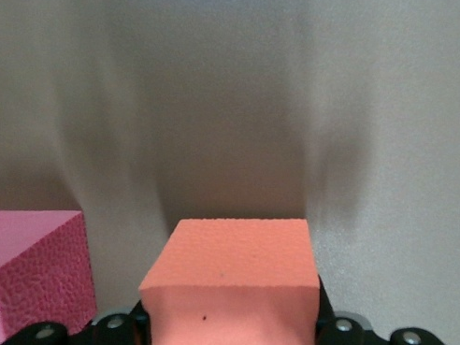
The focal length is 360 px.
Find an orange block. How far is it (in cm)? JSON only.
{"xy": [229, 292], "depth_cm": 11.2}
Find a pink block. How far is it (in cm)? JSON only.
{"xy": [26, 271], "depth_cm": 14.3}
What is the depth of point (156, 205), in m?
0.180
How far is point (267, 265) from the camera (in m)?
0.125
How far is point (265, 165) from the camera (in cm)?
17.2
